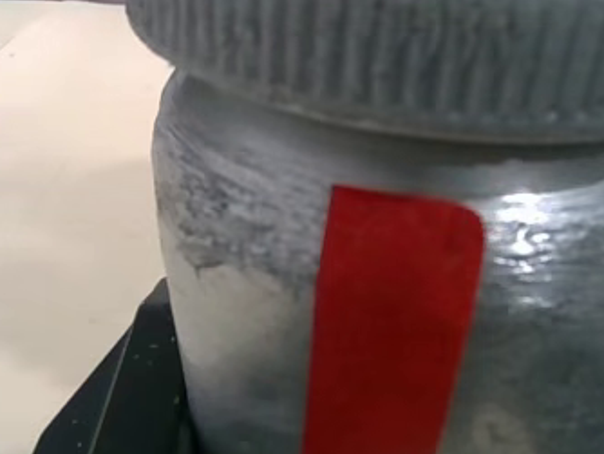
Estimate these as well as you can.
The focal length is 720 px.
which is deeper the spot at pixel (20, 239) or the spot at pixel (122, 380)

spot at pixel (20, 239)

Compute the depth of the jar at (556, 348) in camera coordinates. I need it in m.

0.05

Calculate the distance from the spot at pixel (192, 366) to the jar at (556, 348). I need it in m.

0.03

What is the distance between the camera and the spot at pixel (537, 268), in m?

0.05

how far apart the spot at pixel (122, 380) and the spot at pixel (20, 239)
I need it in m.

0.23

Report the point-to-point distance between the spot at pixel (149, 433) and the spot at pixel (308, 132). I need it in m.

0.03

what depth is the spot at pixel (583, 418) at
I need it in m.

0.06

